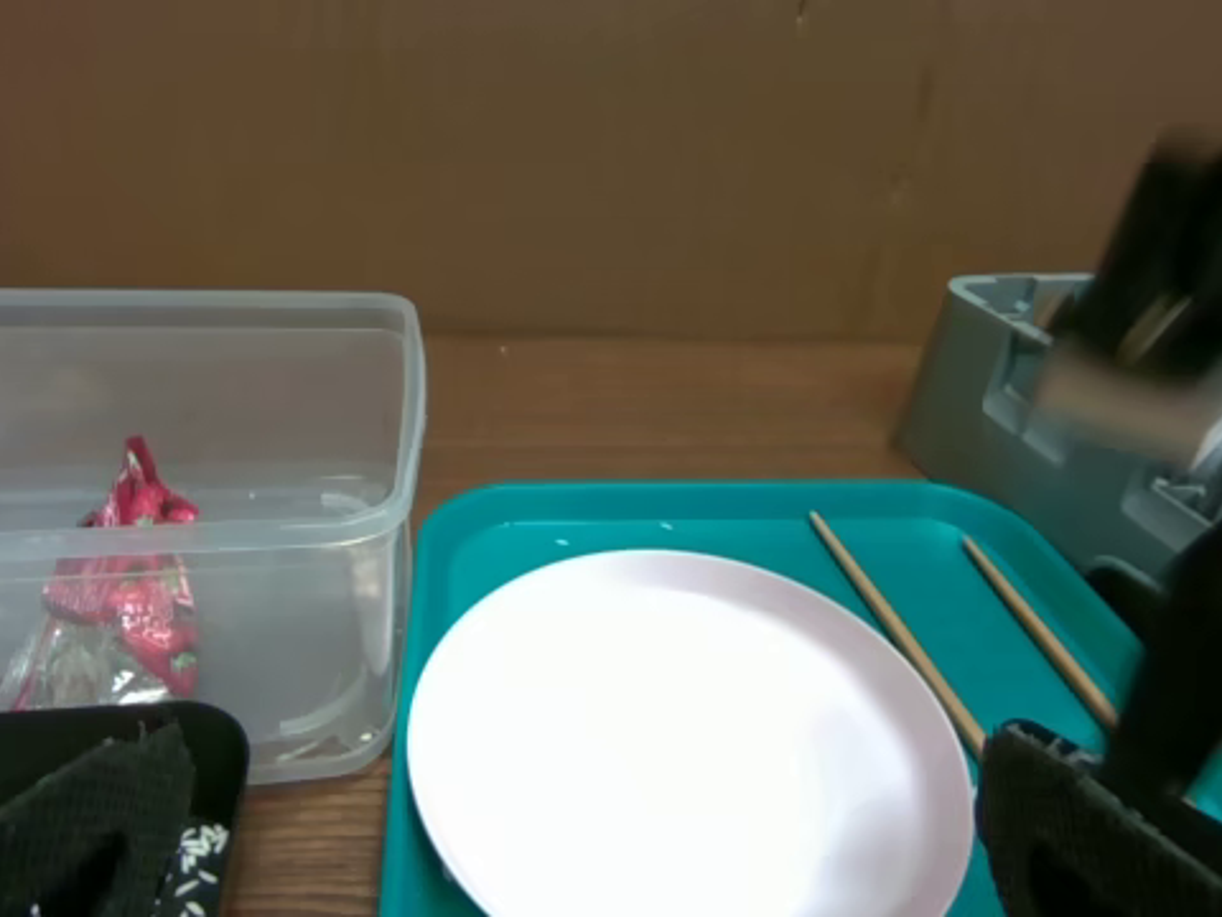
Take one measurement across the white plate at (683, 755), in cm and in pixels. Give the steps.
True size ~ 18.6 cm
Edge pixels: (408, 733), (953, 733)
Size in pixels = 953 - 408 = 545 px
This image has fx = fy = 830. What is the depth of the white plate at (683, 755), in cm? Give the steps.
Depth = focal length * true size / size in pixels = 830 * 18.6 / 545 = 28.3 cm
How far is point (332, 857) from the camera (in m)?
0.256
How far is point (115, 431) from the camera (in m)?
0.389
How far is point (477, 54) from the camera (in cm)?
51.7
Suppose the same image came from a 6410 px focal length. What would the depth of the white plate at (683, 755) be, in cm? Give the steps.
Depth = focal length * true size / size in pixels = 6410 * 18.6 / 545 = 218.8 cm
